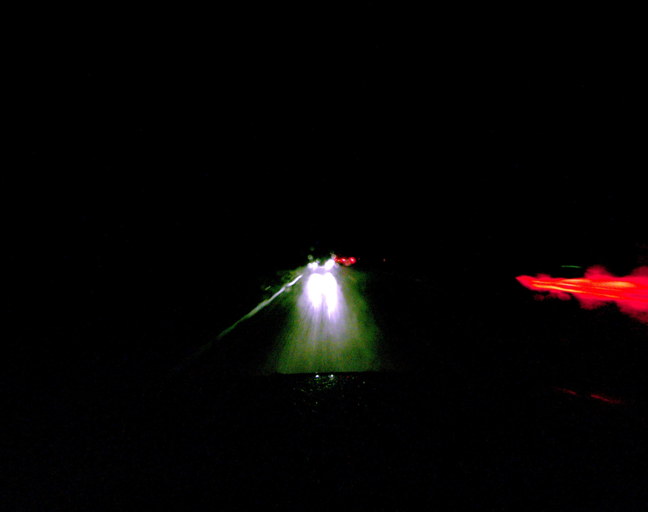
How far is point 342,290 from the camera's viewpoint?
11010 millimetres

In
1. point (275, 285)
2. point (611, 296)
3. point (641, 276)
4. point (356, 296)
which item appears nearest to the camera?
point (641, 276)

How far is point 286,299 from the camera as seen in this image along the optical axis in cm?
926

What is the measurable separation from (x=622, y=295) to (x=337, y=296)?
7588 millimetres

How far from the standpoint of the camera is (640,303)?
235 centimetres

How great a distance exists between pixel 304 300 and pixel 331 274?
39.7 ft

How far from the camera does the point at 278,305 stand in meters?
8.30

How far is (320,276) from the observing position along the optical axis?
18.9 m

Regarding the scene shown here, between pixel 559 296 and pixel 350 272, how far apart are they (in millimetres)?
19205

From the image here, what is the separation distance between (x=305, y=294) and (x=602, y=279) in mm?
8950

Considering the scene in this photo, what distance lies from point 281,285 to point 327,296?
153 inches

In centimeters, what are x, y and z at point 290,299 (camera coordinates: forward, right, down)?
(929, -141, 167)

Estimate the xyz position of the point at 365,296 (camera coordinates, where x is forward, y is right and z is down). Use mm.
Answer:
(9290, 1634, 1533)

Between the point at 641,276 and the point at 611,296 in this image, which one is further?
the point at 611,296

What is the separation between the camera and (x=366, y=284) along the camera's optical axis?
1284 centimetres

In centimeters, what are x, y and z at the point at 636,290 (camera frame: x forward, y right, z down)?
(238, 325, 33)

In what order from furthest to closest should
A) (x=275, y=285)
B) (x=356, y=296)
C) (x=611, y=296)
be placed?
(x=275, y=285) > (x=356, y=296) > (x=611, y=296)

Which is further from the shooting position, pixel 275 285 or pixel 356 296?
pixel 275 285

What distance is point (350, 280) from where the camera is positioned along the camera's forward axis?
15544 mm

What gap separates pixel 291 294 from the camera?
34.3 ft

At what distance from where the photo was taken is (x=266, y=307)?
795 cm

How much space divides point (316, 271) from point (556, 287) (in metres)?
21.9
